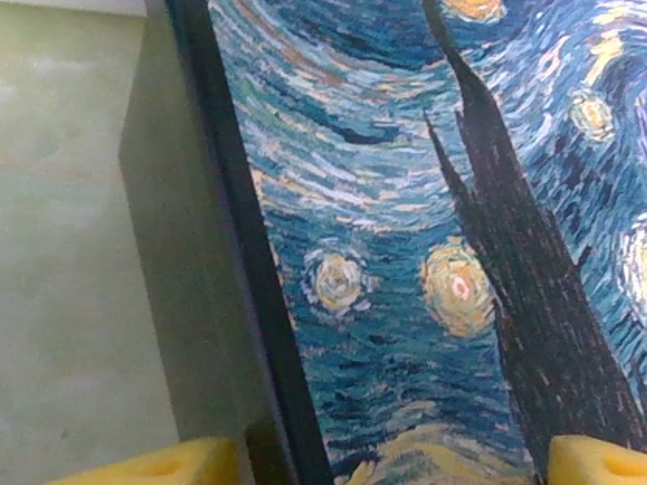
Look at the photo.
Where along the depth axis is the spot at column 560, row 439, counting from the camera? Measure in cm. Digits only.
8.5
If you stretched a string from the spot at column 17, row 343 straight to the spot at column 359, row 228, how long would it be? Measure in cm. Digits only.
9.8
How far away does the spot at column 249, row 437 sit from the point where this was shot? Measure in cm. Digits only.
9.5
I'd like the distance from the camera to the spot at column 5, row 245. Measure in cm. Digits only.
15.6
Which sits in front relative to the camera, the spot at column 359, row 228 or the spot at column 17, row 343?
spot at column 359, row 228
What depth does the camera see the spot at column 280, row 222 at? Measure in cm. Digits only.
9.2
